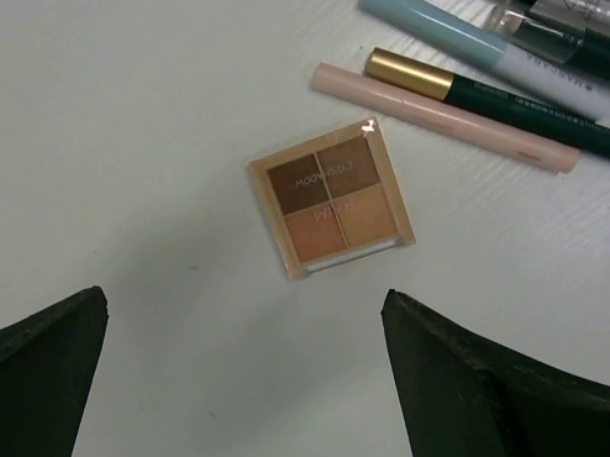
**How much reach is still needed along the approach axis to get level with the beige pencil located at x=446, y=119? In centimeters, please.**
10.9 centimeters

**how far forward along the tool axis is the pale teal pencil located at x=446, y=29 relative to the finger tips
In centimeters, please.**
13.3 centimeters

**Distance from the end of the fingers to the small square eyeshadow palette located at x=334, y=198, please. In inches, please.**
4.5 inches

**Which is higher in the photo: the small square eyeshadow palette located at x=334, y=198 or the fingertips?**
The small square eyeshadow palette located at x=334, y=198

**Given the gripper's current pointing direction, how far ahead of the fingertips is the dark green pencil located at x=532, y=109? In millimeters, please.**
105 millimeters

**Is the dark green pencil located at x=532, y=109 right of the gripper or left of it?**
Right

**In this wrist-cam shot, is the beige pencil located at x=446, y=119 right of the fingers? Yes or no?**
Yes

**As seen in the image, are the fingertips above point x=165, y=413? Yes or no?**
Yes

